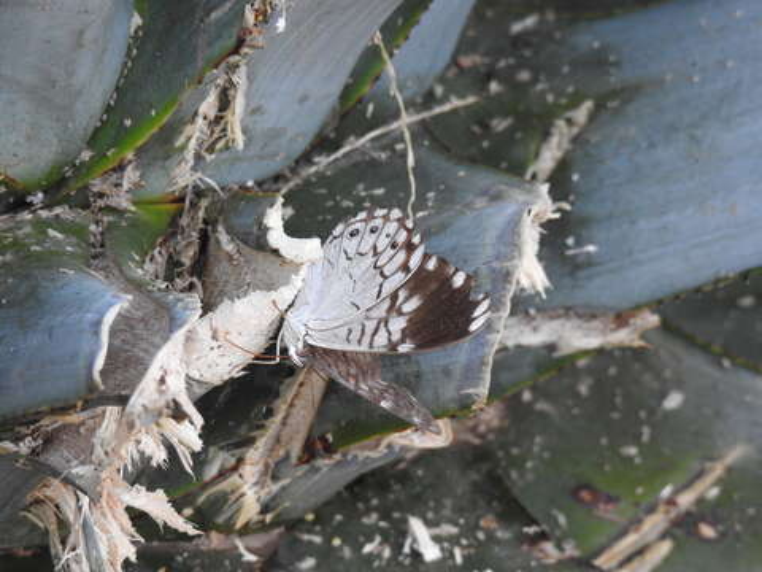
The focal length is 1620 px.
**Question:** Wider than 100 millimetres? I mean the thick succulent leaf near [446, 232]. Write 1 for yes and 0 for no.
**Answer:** 0

